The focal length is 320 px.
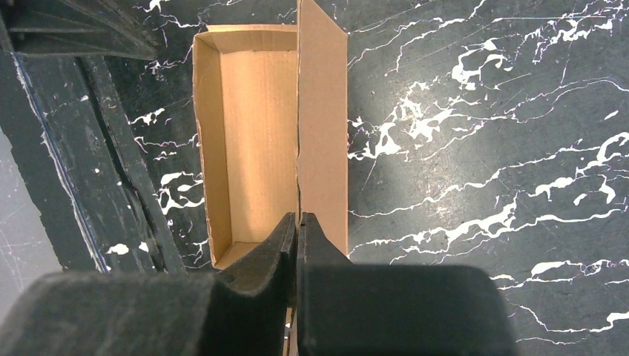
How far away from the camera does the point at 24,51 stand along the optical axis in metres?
0.20

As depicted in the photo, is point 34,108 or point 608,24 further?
point 34,108

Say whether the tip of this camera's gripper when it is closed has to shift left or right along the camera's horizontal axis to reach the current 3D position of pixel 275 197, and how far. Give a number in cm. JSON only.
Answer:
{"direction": "left", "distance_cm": 2.8}

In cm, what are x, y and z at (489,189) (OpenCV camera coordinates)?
(15.0, 0.7, 27.6)

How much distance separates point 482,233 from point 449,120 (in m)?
0.10

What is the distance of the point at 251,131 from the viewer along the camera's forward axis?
0.935 ft

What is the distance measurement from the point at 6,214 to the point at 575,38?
1.977 feet

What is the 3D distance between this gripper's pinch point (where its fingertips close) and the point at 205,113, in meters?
0.15

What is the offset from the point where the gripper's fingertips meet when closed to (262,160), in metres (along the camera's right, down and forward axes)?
(-0.039, -0.036, 0.139)

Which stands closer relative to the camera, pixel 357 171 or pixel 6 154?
pixel 357 171

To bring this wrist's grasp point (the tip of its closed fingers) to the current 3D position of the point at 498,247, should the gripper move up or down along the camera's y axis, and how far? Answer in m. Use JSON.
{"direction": "down", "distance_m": 0.041}

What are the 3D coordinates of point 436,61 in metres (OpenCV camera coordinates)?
(0.101, -0.100, 0.267)

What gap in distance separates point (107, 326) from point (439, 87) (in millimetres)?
286

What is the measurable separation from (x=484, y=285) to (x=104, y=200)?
407mm

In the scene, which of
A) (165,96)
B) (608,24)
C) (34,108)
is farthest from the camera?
(34,108)

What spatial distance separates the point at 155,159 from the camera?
0.33 metres

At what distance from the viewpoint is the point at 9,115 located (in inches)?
13.93

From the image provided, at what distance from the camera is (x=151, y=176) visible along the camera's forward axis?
0.34 metres

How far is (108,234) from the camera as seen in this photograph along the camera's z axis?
1.182ft

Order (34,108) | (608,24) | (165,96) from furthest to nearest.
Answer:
(34,108) > (165,96) > (608,24)

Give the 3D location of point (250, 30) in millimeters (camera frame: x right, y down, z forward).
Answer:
(-48, -113, 239)

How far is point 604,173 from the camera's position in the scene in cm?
25.8

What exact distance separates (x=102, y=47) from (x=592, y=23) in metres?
0.36

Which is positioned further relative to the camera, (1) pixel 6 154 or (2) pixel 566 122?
(1) pixel 6 154

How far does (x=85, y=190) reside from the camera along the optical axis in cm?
35.5

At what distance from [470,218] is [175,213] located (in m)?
0.29

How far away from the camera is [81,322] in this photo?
3.0 cm
